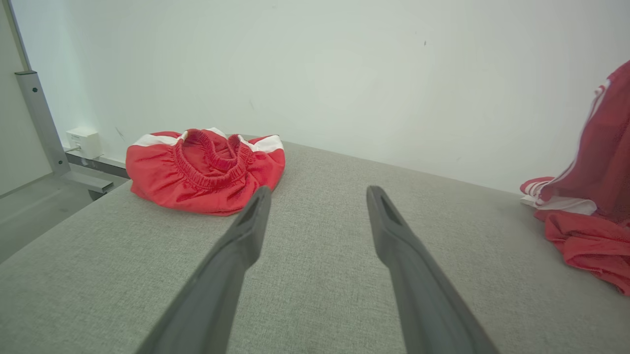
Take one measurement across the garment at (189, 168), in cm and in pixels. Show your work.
Physical span ≈ 18.3 cm
Edges: (126, 161), (279, 179)
Span in pixels = √((279 - 126)² + (179 - 161)²) = 154 px
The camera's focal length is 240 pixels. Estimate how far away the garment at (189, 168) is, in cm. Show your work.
Depth = focal length × physical span / span in pixels = 240 × 18.3 / 154 = 28.5 cm
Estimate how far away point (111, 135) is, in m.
0.76
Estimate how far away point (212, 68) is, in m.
0.62
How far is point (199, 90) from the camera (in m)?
0.65
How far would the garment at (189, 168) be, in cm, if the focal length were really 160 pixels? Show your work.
Depth = focal length × physical span / span in pixels = 160 × 18.3 / 154 = 19.0 cm
